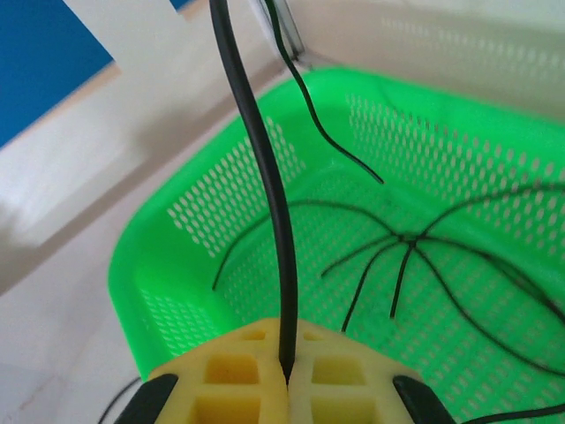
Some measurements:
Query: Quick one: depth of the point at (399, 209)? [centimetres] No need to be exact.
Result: I'd say 30 centimetres.
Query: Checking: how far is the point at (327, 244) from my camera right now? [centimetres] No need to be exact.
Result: 31 centimetres or so.
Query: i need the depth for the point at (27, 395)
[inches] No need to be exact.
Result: About 15 inches from the camera.
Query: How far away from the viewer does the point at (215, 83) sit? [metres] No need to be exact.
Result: Around 0.56 metres.
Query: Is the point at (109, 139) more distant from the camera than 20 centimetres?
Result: yes
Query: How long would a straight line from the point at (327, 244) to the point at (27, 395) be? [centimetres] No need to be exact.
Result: approx 36 centimetres
